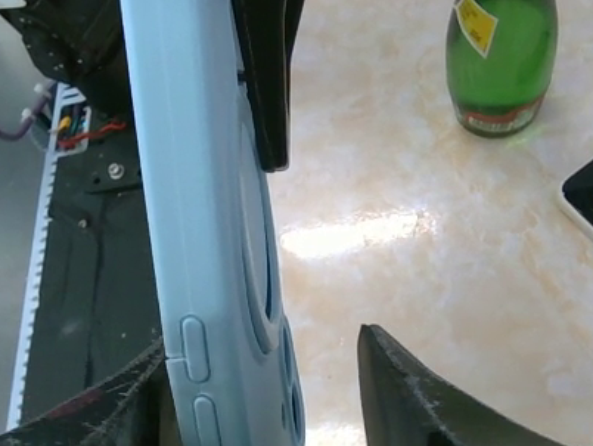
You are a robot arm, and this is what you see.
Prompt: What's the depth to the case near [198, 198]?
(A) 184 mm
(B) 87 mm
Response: (B)

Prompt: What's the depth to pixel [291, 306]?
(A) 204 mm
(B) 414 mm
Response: (B)

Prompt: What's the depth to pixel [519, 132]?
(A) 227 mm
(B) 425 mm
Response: (B)

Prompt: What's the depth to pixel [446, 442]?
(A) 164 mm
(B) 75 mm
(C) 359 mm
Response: (B)

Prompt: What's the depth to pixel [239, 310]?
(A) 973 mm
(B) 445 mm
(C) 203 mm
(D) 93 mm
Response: (D)

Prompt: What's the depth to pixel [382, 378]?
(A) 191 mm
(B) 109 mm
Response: (B)

